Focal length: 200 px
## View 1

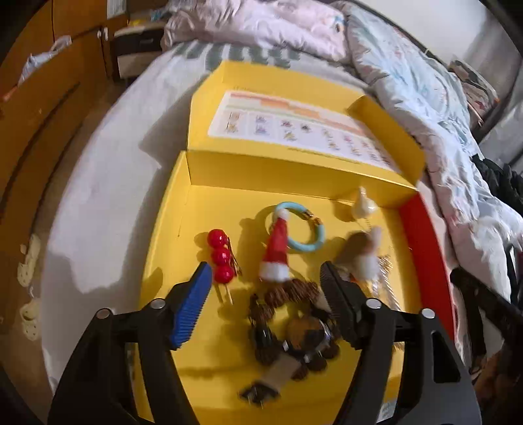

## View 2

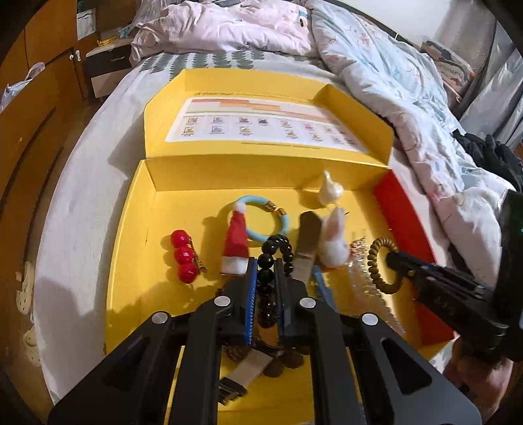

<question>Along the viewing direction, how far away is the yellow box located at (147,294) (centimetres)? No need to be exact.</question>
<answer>Somewhere near 16 cm.</answer>
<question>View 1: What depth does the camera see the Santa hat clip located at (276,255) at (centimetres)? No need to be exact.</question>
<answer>Close to 18 cm.</answer>
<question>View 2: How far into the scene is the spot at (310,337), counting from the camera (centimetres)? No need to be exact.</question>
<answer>Roughly 6 cm.</answer>
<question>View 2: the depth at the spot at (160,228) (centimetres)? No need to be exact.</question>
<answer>20 cm from the camera.</answer>
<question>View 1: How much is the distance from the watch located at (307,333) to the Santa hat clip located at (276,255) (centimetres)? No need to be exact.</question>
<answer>Looks like 8 cm.</answer>
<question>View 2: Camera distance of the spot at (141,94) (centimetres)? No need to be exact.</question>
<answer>About 32 cm.</answer>
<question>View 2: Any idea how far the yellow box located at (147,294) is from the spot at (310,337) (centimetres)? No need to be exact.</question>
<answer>Straight line: 17 cm.</answer>
